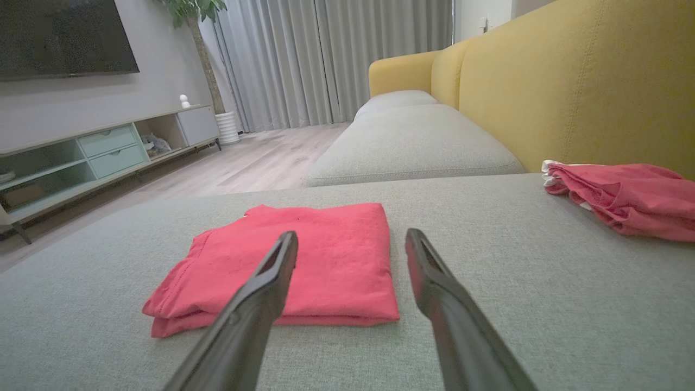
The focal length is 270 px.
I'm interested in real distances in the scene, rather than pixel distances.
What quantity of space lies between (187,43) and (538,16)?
3.566 m

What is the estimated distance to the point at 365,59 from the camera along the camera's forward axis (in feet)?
10.720

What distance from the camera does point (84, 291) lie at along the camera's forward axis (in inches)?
11.81

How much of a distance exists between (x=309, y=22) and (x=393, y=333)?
387.9 centimetres

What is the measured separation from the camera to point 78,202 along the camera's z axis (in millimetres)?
1914

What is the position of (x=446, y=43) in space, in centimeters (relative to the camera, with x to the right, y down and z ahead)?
(113.8, -200.9, 304.3)

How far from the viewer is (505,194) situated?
371 mm

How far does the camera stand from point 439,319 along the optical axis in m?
0.076

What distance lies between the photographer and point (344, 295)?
0.684ft

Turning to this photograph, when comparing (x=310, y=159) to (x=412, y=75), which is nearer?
(x=310, y=159)

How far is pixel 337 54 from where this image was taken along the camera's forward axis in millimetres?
3295

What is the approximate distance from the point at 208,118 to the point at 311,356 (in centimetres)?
315.7

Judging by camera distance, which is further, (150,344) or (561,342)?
(150,344)

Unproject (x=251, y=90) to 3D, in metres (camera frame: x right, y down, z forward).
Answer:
(-1.335, -1.753, 3.677)

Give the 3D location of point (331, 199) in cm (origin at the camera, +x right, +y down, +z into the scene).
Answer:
(-2.6, -2.7, 42.3)

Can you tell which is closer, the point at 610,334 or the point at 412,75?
the point at 610,334

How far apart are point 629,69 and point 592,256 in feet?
1.427

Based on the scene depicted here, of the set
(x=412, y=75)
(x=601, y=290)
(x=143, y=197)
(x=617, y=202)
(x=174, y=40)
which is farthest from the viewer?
(x=174, y=40)

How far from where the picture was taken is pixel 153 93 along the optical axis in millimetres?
2506

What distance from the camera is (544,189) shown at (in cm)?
37.3

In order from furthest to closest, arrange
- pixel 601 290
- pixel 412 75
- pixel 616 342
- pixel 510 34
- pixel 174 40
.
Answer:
1. pixel 174 40
2. pixel 412 75
3. pixel 510 34
4. pixel 601 290
5. pixel 616 342

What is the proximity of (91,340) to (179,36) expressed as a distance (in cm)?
370.3

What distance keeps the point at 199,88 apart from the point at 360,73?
6.372 ft
